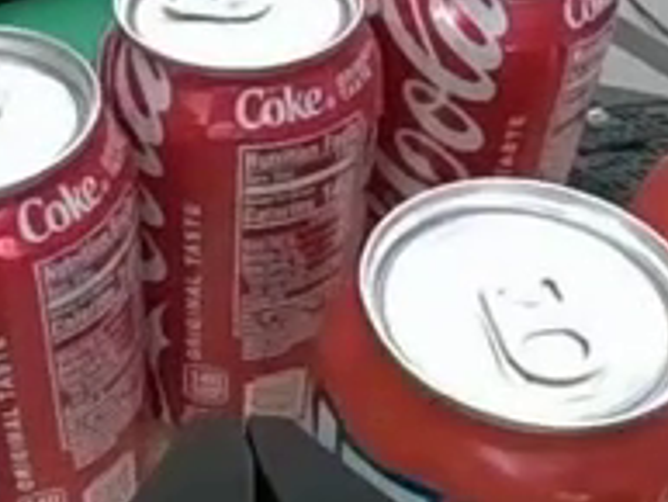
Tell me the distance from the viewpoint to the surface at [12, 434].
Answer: Approx. 9.2 inches.
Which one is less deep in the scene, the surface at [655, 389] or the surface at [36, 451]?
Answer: The surface at [655, 389].
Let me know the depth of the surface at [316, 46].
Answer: Approx. 9.3 inches.
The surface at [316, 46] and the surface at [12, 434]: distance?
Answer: Approx. 4.1 inches.
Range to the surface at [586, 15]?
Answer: Approx. 10.5 inches.
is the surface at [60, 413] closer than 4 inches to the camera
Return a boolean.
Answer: False
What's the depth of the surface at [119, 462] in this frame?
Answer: Approx. 10.4 inches.
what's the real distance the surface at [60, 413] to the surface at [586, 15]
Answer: Approx. 5.8 inches.
